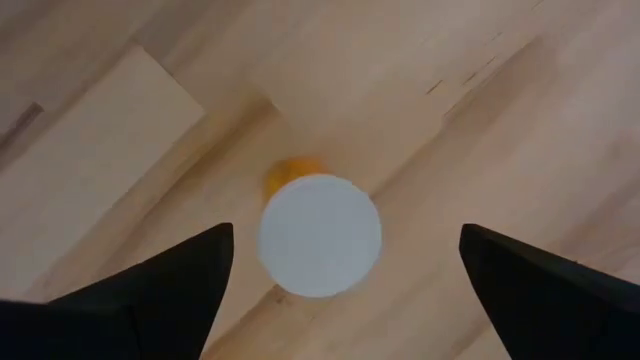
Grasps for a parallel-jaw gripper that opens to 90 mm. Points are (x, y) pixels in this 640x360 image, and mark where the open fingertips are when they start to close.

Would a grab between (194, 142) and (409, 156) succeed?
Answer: No

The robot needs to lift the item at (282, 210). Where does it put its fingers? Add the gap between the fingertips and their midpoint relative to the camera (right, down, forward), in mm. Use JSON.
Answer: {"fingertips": [[237, 244], [377, 180]], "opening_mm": 66, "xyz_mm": [-6, 12, 139]}

